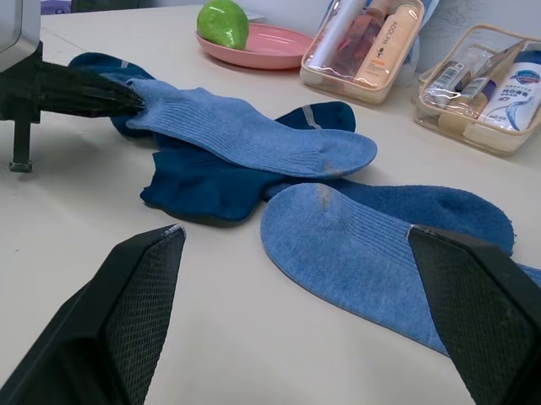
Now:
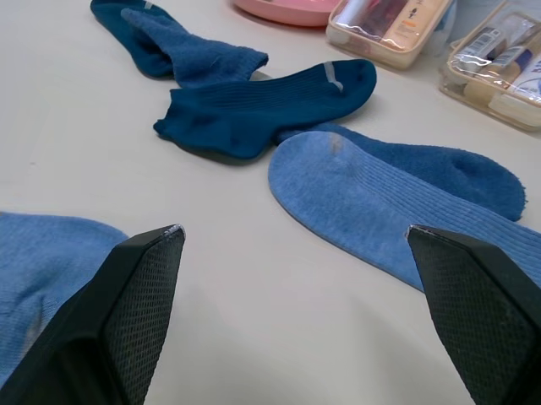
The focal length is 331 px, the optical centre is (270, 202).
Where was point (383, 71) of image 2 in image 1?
[358, 107]
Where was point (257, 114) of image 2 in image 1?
[243, 170]
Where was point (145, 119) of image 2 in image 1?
[131, 188]
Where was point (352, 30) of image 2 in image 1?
[325, 72]
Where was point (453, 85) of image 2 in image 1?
[427, 117]
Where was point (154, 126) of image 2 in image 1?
[141, 195]
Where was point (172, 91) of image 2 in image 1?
[154, 155]
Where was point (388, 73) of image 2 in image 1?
[363, 109]
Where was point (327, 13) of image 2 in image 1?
[299, 57]
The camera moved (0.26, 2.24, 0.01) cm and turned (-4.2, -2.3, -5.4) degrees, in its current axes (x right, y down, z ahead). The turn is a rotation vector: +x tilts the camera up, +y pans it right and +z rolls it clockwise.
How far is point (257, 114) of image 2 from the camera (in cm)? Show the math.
Same point in image 1: (243, 170)
Lens distortion: small
Corrected for the turn = (243, 170) rotated by (4.2, 2.3, 5.4) degrees = (260, 144)
Disparity in y = 144 − 114 = 30 px
Pixels from centre = 144 − 202 = -58 px
Depth = (focal length × move down − pixels from centre × move ahead) ÷ disparity = (331 × 2.24 − (-58) × 0.01) ÷ 30 = (741.44 − (-0.58)) ÷ 30 = 742.02 ÷ 30 = 24.7 cm
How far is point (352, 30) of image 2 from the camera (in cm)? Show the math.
Same point in image 1: (325, 72)
Lens distortion: small
Corrected for the turn = (325, 72) rotated by (4.2, 2.3, 5.4) degrees = (354, 49)
Disparity in y = 49 − 30 = 19 px
Pixels from centre = 49 − 202 = -153 px
Depth = (focal length × move down − pixels from centre × move ahead) ÷ disparity = (331 × 2.24 − (-153) × 0.01) ÷ 19 = (741.44 − (-1.53)) ÷ 19 = 742.97 ÷ 19 = 39.1 cm
